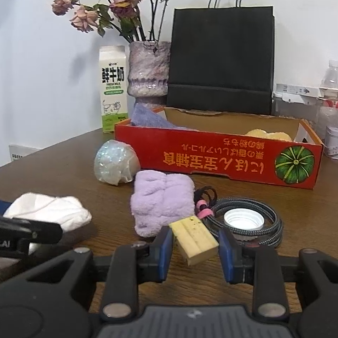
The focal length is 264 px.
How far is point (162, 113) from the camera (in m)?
0.599
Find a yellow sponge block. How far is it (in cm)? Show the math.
Position in the image: (193, 239)
Edges: (178, 246), (210, 232)
Size in pixels = √((210 − 178)² + (246 − 232)²) = 35 px
Actual size ≈ 2.0 cm
Distance = focal length × actual size / size in pixels = 264 × 2.0 / 35 = 15.1 cm
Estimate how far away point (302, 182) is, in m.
0.367
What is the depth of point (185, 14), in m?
0.561
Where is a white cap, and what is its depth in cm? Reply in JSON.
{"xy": [244, 219], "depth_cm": 25.9}
